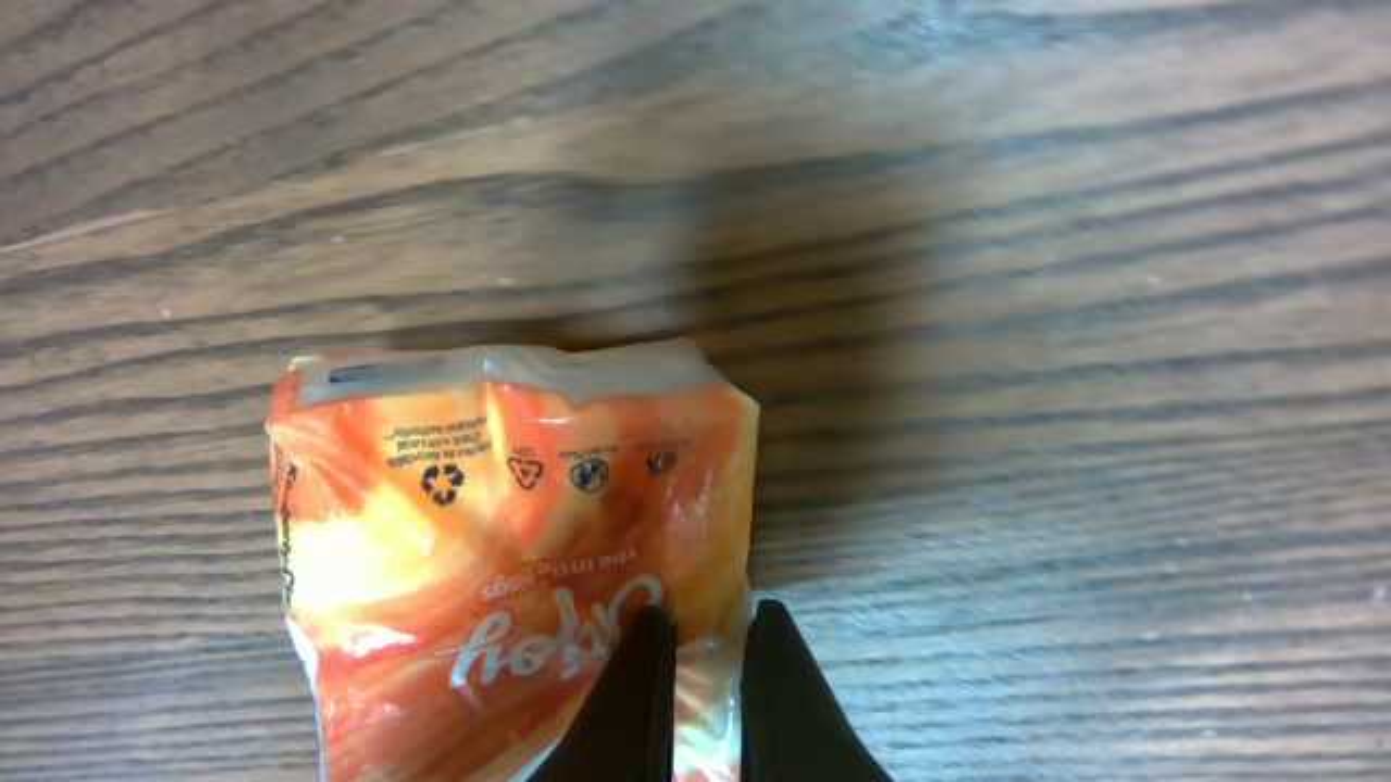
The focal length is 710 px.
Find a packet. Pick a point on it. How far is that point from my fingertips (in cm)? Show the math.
Where the fingertips would meet: pixel (690, 642), depth: about 9.5 cm
Packet: pixel (514, 481), depth: about 8.6 cm
Forward = object depth - fingertip depth = 8.6 - 9.5 = -0.9 cm
Right of the fingertips: about -2.1 cm
Down from the fingertips: about -2.3 cm
Straight-line distance = sqrt(forward^2 + right^2 + down^2) = sqrt((-0.9)^2 + (-2.1)^2 + (-2.3)^2) = 3.2 cm
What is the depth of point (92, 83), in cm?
10.2
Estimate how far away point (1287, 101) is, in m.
0.081
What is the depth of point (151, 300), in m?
0.110
